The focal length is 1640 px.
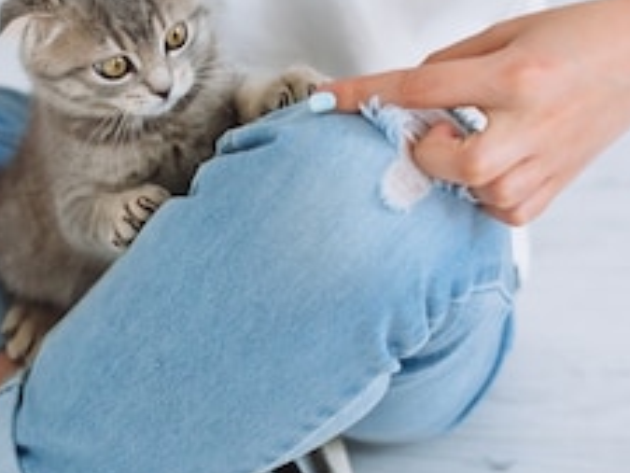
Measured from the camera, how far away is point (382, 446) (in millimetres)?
1353

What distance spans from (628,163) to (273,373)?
97 centimetres

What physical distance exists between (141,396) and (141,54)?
0.74 feet

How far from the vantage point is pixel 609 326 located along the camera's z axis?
4.99 ft

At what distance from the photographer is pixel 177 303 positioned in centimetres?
98

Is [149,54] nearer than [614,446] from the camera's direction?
Yes

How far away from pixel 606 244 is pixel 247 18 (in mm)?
557

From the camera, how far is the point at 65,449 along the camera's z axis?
1.05 metres

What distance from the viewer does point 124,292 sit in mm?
1007

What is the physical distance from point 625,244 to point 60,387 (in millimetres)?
797

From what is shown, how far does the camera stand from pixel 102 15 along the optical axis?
1060 millimetres

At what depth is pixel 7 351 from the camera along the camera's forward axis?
1.23m

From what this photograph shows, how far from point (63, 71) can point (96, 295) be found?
0.16m

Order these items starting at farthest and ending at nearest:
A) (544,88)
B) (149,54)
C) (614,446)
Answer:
(614,446), (149,54), (544,88)

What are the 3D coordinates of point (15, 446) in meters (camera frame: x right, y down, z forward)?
(-0.20, 0.14, 1.08)

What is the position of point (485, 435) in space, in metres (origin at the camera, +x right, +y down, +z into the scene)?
(0.14, 0.16, 1.36)

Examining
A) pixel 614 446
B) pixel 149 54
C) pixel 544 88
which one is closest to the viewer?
pixel 544 88

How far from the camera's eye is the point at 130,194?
109 centimetres

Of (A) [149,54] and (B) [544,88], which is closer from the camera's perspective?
(B) [544,88]

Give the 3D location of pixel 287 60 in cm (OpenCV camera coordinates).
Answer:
(-2, -14, 128)

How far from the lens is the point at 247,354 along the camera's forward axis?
967 mm

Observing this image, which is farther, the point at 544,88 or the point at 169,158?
the point at 169,158

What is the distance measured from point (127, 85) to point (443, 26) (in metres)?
0.27
